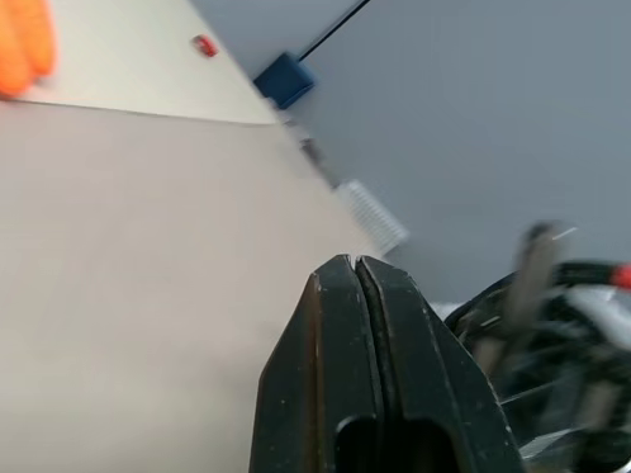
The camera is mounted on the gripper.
How far away does point x=397, y=395 sit from the point where this was shot, in cm? Return JSON.

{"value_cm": 6.2}

From this vantage point, how far off is point x=41, y=77, in cm? Return JSON.

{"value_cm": 29.0}

In this picture, how far from the camera is point x=388, y=277, in cm? Return JSON.

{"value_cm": 8.2}

